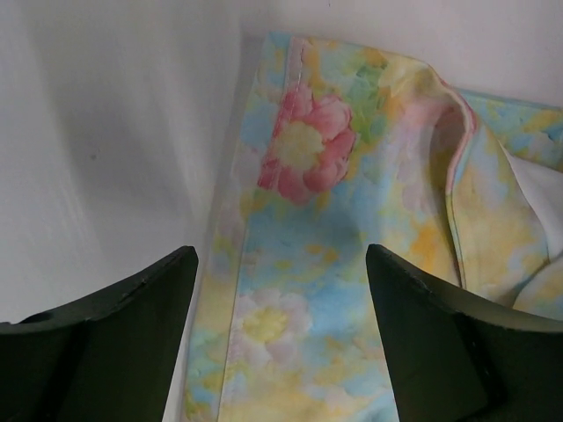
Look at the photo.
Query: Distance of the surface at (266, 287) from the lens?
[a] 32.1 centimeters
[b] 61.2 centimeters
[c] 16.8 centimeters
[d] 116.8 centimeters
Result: [c] 16.8 centimeters
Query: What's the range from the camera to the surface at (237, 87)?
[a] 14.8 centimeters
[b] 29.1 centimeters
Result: [a] 14.8 centimeters
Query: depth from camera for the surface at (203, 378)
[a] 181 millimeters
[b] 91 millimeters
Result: [a] 181 millimeters
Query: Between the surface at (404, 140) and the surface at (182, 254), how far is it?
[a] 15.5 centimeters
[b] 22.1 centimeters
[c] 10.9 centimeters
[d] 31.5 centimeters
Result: [c] 10.9 centimeters
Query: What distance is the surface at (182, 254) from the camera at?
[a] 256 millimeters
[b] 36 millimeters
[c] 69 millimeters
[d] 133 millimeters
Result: [d] 133 millimeters
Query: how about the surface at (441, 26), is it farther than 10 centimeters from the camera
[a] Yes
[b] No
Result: [a] Yes
